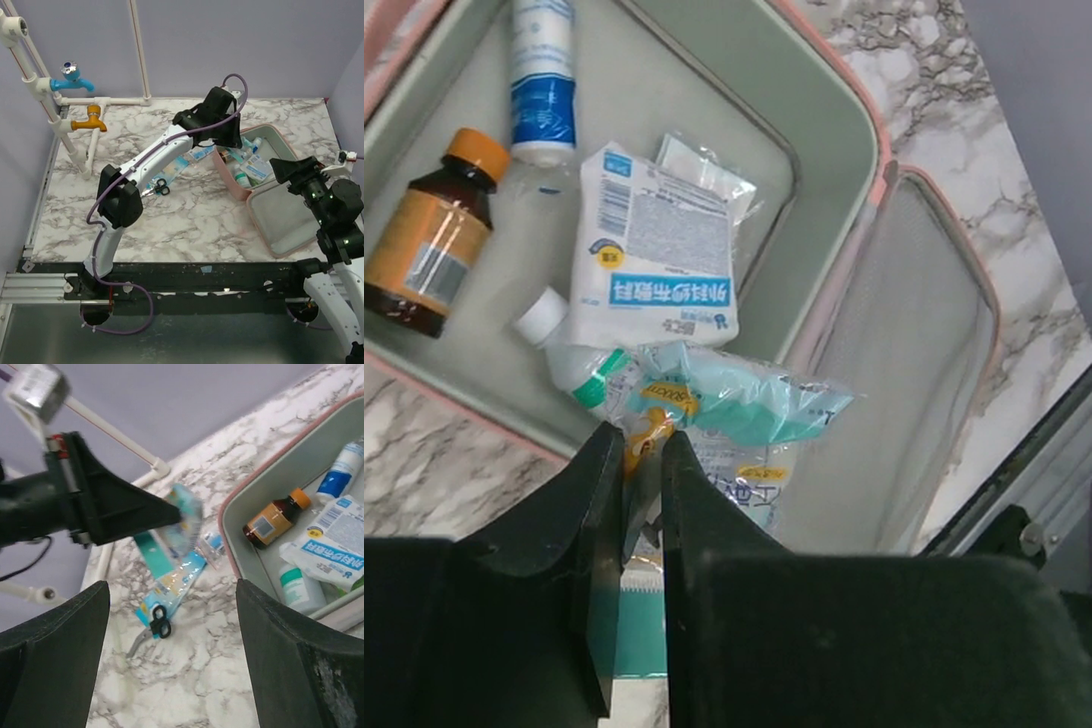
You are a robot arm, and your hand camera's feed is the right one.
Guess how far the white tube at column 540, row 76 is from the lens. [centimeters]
Around 29.4 cm
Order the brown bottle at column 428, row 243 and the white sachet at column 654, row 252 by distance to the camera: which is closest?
The brown bottle
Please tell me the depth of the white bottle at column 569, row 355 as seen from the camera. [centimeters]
Around 30.4 cm
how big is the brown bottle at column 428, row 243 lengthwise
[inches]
Around 3.9 in
